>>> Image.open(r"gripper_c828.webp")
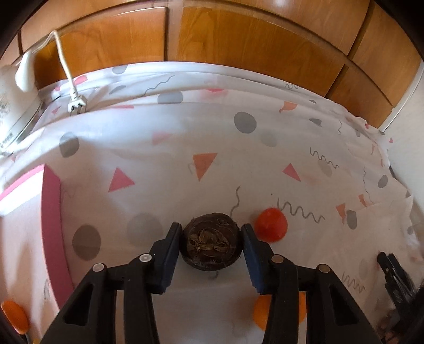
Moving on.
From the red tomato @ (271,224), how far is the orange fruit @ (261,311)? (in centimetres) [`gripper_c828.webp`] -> 6.8cm
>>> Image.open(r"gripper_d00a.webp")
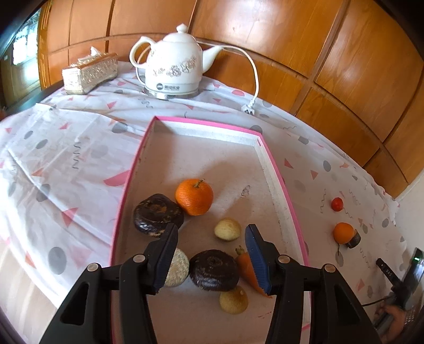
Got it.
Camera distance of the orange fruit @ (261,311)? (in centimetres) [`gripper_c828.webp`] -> 8.3cm
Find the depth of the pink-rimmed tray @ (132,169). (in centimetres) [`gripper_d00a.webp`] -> 16.4cm
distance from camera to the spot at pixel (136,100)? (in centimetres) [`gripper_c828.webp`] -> 15.8cm
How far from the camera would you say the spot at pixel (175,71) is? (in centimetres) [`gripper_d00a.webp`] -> 29.2cm
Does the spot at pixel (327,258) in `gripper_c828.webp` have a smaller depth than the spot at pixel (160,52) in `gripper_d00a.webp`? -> yes
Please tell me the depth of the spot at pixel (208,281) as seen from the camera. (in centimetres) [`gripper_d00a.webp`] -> 11.2cm
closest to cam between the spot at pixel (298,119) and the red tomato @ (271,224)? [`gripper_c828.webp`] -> the red tomato @ (271,224)
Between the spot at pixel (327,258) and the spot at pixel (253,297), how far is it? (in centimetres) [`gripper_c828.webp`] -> 9.6cm
